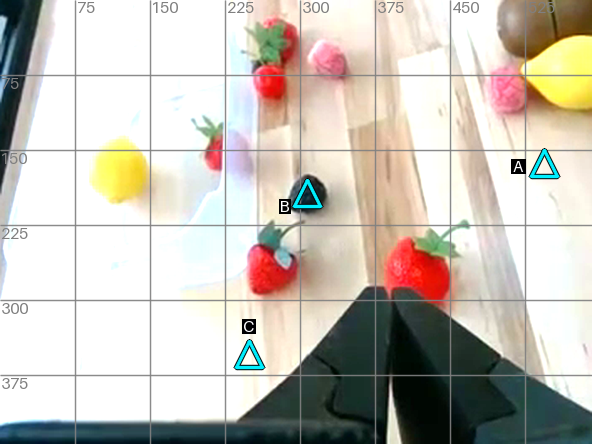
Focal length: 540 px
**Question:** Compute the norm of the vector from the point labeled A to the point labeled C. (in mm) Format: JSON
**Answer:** {"answer_mm": 213}

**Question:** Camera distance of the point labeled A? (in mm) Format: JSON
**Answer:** {"answer_mm": 313}

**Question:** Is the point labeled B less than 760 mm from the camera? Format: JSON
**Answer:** {"answer": true}

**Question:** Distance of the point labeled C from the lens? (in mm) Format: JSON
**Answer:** {"answer_mm": 335}

